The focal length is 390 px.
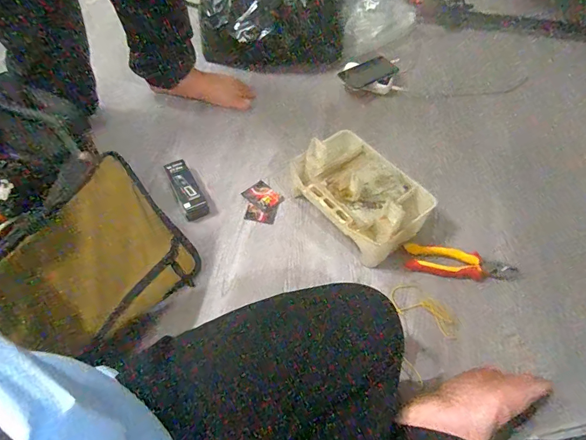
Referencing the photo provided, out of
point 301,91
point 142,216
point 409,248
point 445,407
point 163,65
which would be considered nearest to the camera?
point 445,407

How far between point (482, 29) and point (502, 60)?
0.485 ft

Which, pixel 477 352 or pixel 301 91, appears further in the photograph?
pixel 301 91

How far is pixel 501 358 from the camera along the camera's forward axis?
0.614m

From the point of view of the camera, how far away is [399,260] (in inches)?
27.86

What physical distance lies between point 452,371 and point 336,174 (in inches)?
15.19

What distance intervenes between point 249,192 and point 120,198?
0.277 metres

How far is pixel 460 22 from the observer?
114.5 centimetres

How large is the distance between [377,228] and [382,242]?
0.026 m

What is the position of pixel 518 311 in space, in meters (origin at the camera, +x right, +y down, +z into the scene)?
(0.380, 0.155, 0.652)

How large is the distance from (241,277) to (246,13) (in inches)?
26.54

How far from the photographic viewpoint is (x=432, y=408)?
20.16 inches

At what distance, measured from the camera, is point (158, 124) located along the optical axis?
889 mm

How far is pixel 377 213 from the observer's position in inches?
26.60

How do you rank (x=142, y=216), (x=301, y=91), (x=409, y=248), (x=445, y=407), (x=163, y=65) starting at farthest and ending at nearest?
(x=301, y=91) → (x=163, y=65) → (x=409, y=248) → (x=142, y=216) → (x=445, y=407)

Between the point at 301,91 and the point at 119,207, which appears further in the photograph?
the point at 301,91

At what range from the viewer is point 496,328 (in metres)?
0.639

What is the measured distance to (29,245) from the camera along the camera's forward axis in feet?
1.579

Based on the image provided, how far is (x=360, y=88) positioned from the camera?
3.232 ft

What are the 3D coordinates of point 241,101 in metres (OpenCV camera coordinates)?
(-0.126, -0.290, 0.947)

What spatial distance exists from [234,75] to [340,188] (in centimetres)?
45.9

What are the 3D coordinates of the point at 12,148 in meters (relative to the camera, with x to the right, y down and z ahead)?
(-0.421, -0.108, 0.585)

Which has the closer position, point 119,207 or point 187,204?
point 119,207
